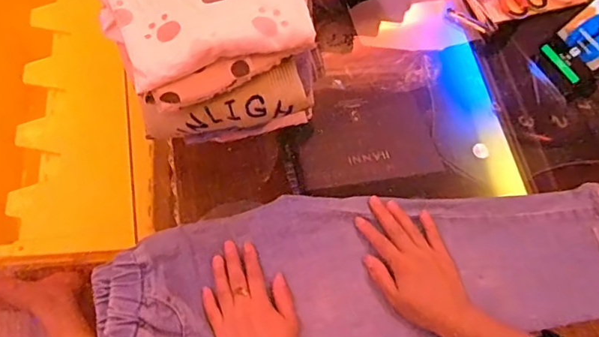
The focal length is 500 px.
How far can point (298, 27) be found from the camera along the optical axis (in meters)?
0.455

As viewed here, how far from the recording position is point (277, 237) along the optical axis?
60.6 cm

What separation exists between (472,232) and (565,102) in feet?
1.123

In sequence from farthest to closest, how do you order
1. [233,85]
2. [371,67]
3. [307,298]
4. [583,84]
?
[371,67]
[583,84]
[307,298]
[233,85]

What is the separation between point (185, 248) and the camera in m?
0.572

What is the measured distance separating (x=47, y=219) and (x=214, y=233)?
1.101ft

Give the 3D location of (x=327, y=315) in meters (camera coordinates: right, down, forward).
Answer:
(0.030, 0.167, 0.577)

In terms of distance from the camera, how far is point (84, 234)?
2.513 feet

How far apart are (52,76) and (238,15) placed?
1.809ft

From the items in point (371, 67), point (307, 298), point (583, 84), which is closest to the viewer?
point (307, 298)

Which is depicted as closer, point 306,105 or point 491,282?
point 306,105

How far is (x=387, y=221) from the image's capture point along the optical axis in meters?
0.605

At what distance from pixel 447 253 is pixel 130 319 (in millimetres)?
363

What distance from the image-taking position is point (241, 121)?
502 mm

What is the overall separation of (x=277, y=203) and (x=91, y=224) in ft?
1.141

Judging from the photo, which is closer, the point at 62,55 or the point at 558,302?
the point at 558,302

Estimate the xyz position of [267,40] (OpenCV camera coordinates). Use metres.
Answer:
(-0.030, -0.115, 0.443)

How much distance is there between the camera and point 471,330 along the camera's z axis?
0.531 meters

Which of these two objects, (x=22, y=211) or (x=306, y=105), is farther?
(x=22, y=211)

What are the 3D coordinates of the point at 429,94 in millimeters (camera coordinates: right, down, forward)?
(207, -120, 812)

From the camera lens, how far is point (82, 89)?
846mm

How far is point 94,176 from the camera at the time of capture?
813mm
